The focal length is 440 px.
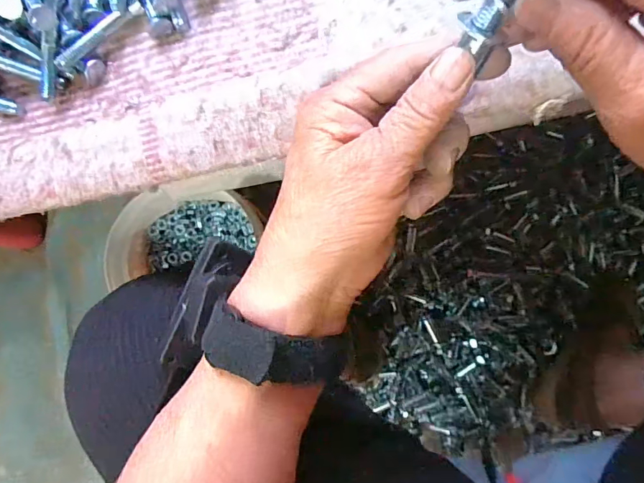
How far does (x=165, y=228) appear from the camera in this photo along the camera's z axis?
2.116 ft

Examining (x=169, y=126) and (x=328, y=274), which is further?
(x=169, y=126)

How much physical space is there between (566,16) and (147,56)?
0.666 ft

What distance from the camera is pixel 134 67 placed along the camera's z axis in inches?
9.51

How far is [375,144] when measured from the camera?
16.7cm

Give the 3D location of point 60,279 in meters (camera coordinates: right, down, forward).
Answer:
(-0.463, 0.066, 0.742)

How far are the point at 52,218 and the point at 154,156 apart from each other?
63.6cm

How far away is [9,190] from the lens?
0.24 meters

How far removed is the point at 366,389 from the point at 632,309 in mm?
354

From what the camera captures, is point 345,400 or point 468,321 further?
point 468,321

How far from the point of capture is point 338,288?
0.19 m

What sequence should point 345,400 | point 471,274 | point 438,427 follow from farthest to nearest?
point 438,427 > point 471,274 > point 345,400

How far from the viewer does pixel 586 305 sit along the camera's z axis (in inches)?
23.50

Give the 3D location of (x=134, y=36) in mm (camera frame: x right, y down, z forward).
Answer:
(-107, -117, 243)

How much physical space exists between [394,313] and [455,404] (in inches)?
5.79

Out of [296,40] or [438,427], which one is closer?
[296,40]

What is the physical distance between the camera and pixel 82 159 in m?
0.24

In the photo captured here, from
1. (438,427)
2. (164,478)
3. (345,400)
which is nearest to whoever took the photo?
(164,478)

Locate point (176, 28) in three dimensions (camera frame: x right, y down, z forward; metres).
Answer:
(-0.081, -0.119, 0.240)

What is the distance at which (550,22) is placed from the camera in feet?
0.49

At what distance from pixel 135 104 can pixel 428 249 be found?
43.2cm

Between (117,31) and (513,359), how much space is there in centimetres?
57.7

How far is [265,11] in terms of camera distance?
0.791ft
